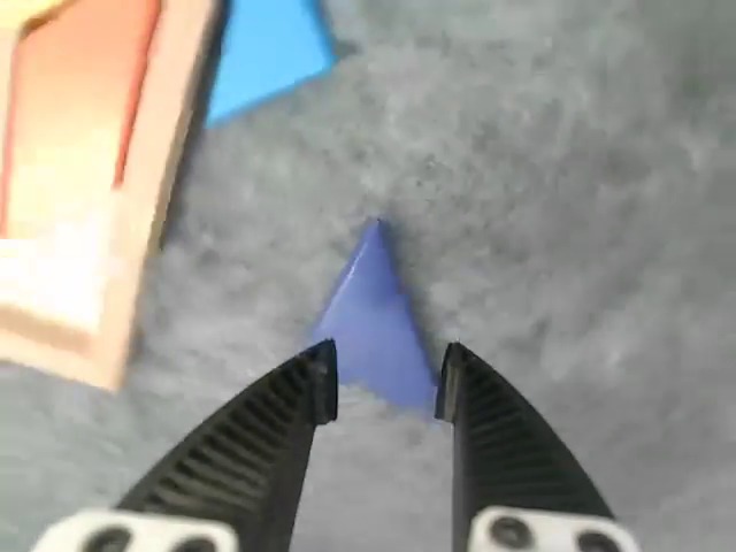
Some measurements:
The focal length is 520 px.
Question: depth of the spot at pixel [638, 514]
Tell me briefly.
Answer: 0.175 m.

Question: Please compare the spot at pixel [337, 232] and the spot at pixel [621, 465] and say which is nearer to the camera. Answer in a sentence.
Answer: That's the spot at pixel [337, 232].

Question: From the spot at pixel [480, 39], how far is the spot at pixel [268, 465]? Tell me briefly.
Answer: About 0.100 m.

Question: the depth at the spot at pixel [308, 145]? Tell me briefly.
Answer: Maybe 0.130 m.

